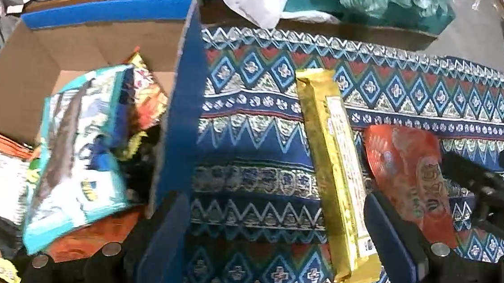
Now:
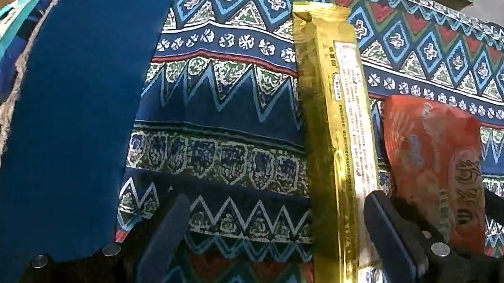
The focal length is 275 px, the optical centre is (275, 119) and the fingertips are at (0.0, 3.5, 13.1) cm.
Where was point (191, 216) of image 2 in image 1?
[245, 217]
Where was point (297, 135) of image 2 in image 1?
[308, 159]
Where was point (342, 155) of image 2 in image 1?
[338, 168]
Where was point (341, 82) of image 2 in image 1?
[332, 123]
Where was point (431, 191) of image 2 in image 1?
[404, 188]
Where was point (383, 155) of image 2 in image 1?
[366, 168]
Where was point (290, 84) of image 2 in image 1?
[299, 127]
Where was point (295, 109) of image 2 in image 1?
[304, 143]
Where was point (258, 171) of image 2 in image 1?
[286, 184]
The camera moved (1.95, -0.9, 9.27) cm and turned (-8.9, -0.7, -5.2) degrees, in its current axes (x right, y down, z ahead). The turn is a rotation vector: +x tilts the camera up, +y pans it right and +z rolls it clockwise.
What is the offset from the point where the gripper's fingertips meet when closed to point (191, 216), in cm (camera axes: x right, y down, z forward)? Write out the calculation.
Same point in image 1: (245, 217)
Lens distortion: too large to triangulate
Depth: about 14.4 cm
Right of the camera: about -4.8 cm
Down from the camera: about 5.5 cm
From the fingertips = (right, down, depth) - fingertips = (-4.8, 5.5, 14.4) - (0.0, 3.5, 13.1) = (-4.8, 2.0, 1.3) cm
Is that point where the fingertips would close? no
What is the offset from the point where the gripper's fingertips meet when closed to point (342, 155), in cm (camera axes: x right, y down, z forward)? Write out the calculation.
Same point in image 1: (338, 168)
Lens distortion: too large to triangulate
Depth: about 14.8 cm
Right of the camera = (x - centre x) * depth / focal length = (342 - 275) * 14.8 / 275 = 3.6 cm
Down from the camera = (y - centre y) * depth / focal length = (155 - 119) * 14.8 / 275 = 1.9 cm
From the fingertips = (right, down, depth) - fingertips = (3.6, 1.9, 14.8) - (0.0, 3.5, 13.1) = (3.6, -1.6, 1.7) cm
Is that point where the fingertips would close? no
